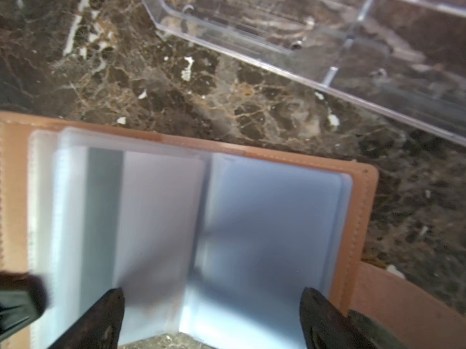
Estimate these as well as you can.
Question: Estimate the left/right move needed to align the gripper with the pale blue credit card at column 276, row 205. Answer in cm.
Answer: right 3.4 centimetres

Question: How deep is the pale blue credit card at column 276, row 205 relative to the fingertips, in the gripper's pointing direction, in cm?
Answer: 2.5 centimetres

